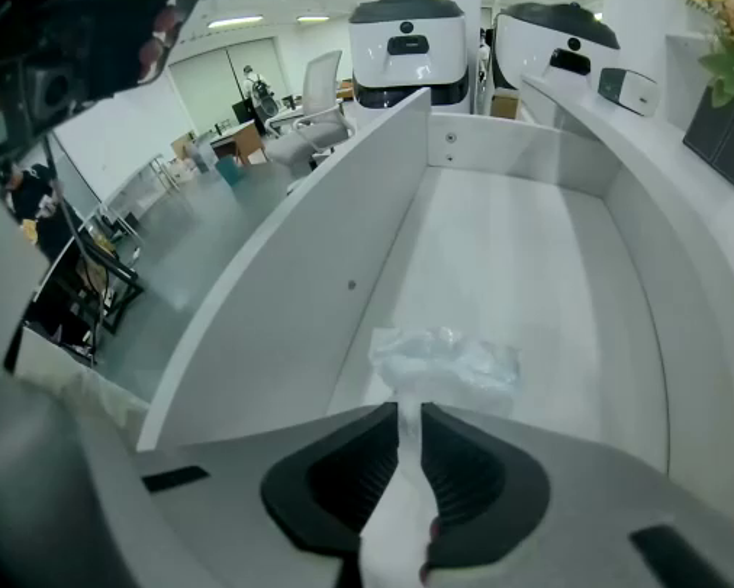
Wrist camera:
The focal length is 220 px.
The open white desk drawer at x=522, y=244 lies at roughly 19.1 cm from the camera.
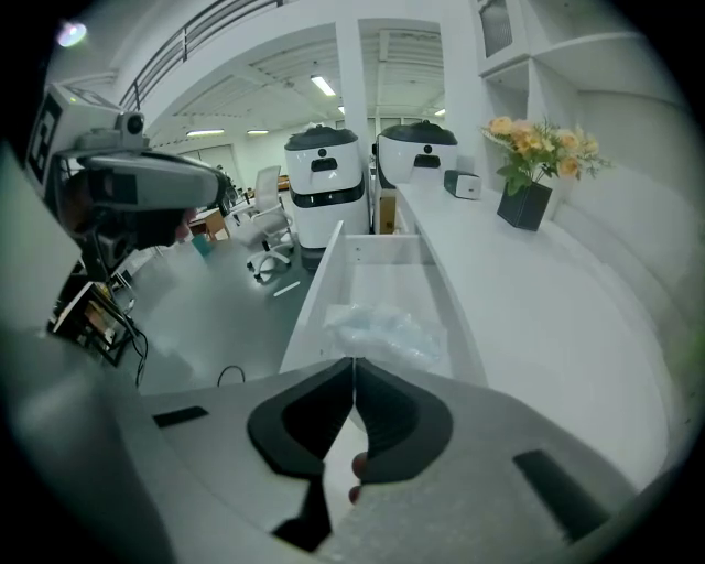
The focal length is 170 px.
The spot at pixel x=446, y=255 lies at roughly 23.8 cm from the camera.
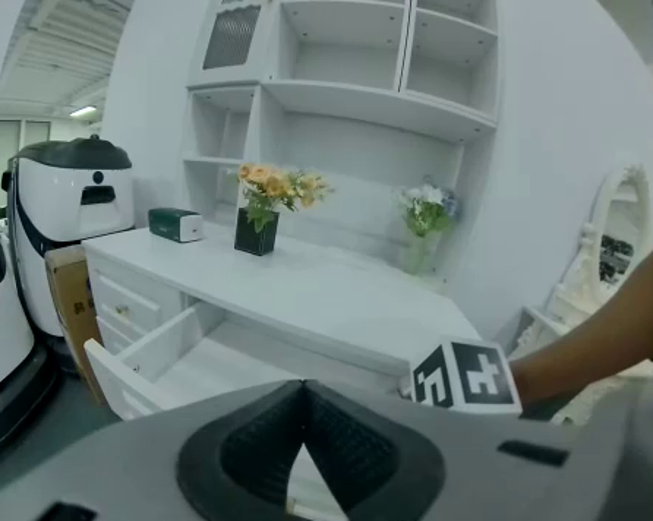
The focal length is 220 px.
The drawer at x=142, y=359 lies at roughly 24.6 cm from the camera.
